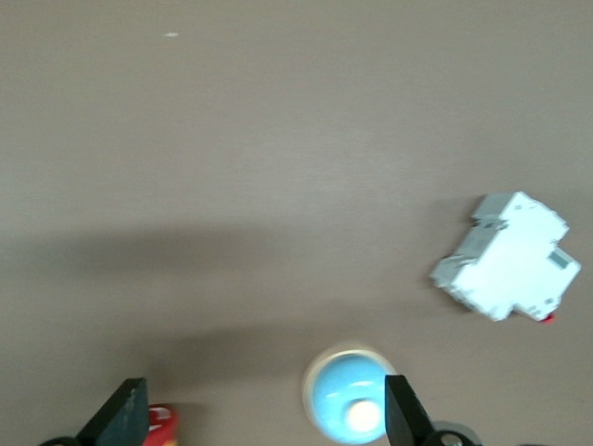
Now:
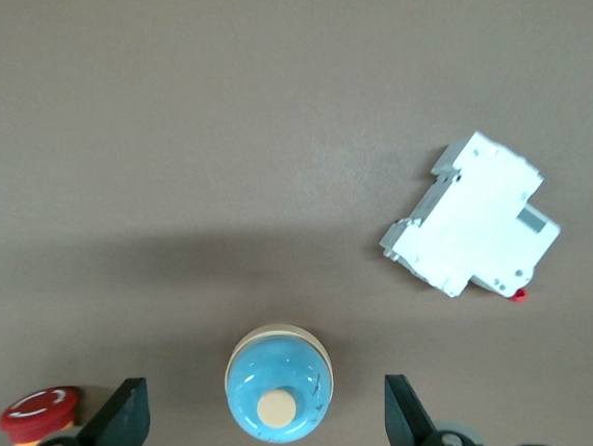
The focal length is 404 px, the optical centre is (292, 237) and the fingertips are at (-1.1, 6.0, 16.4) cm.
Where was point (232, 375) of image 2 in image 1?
[318, 388]
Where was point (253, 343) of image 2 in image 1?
[331, 362]
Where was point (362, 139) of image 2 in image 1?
[410, 184]
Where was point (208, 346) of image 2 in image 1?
[288, 362]
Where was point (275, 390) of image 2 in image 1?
[357, 402]
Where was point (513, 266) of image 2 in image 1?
[544, 295]
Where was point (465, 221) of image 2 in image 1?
[509, 261]
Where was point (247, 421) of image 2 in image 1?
[332, 427]
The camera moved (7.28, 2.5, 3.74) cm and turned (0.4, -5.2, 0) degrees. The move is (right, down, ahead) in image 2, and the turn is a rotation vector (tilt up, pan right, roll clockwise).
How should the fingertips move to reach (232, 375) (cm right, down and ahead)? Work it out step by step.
Match in image 1: (318, 388)
Lens distortion: small
Corrected for the turn = (318, 388) rotated by (-0.4, 5.2, 0) degrees = (355, 393)
Disparity in x = 355 - 232 = 123 px
Pixels from centre = 355 - 292 = 63 px
Depth = (focal length * move right - pixels from centre * move ahead) / disparity = (404 * 7.28 - 63 * 3.74) / 123 = (2941.12 - 235.62) / 123 = 2705.5 / 123 = 22.0 cm
Right of the camera = (x - centre x) * depth / focal length = (232 - 292) * 22.0 / 404 = -3.3 cm
Down from the camera = (y - centre y) * depth / focal length = (375 - 237) * 22.0 / 404 = 7.5 cm
Offset = (right, down, depth) - fingertips = (-3.3, 7.5, 22.0) - (-1.1, 6.0, 16.4) = (-2.2, 1.5, 5.6) cm
Between the fingers? no
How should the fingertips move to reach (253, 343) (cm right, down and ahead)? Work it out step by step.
Match in image 1: (331, 362)
Lens distortion: small
Corrected for the turn = (331, 362) rotated by (-0.4, 5.2, 0) degrees = (369, 367)
Disparity in x = 369 - 253 = 116 px
Pixels from centre = 369 - 292 = 77 px
Depth = (focal length * move right - pixels from centre * move ahead) / disparity = (404 * 7.28 - 77 * 3.74) / 116 = (2941.12 - 287.98) / 116 = 2653.14 / 116 = 22.9 cm
Right of the camera = (x - centre x) * depth / focal length = (253 - 292) * 22.9 / 404 = -2.2 cm
Down from the camera = (y - centre y) * depth / focal length = (343 - 237) * 22.9 / 404 = 6.0 cm
Offset = (right, down, depth) - fingertips = (-2.2, 6.0, 22.9) - (-1.1, 6.0, 16.4) = (-1.1, 0.0, 6.5) cm
Between the fingers? no
